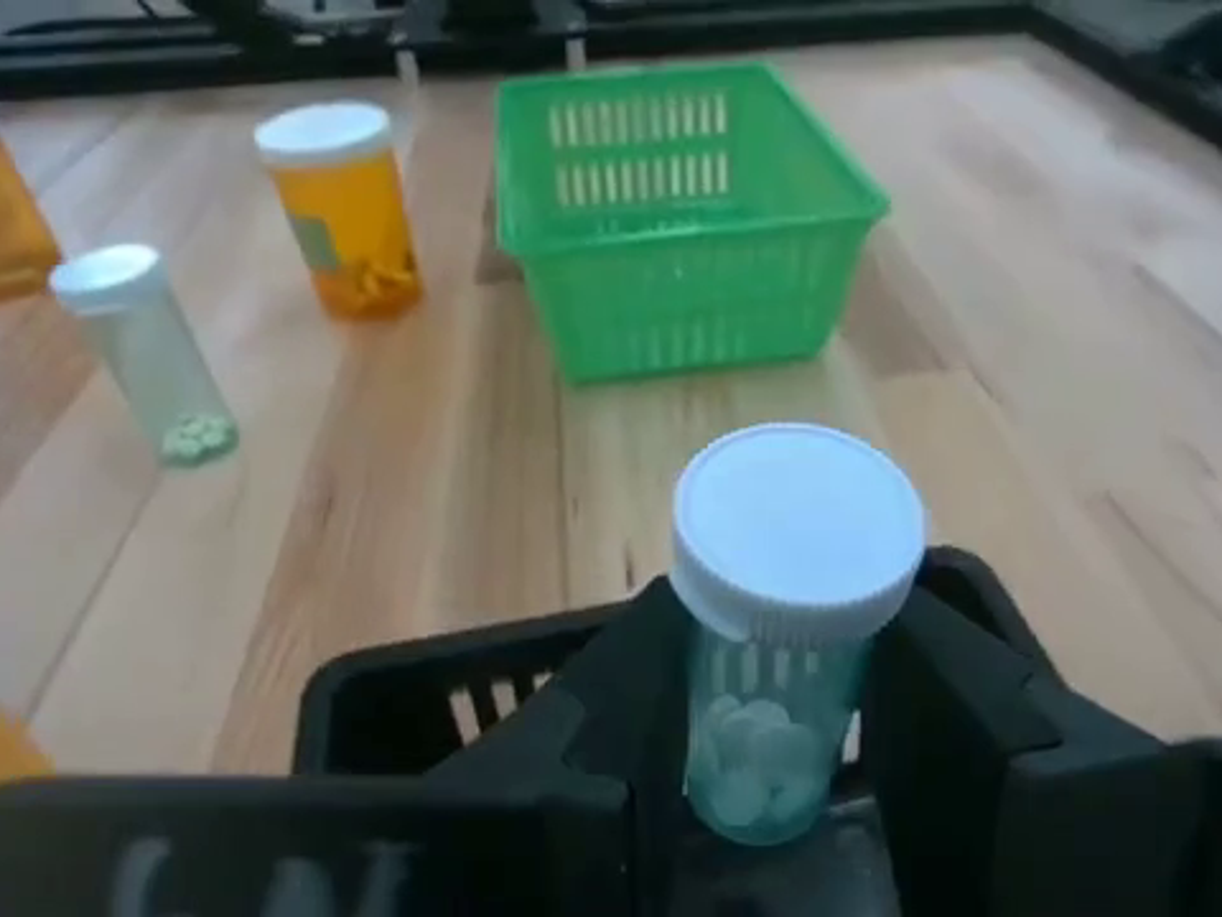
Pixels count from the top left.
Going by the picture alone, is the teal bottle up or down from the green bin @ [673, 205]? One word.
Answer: Down
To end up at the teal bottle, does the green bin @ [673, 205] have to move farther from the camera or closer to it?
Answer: Closer
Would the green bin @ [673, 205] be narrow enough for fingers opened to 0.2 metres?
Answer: Yes
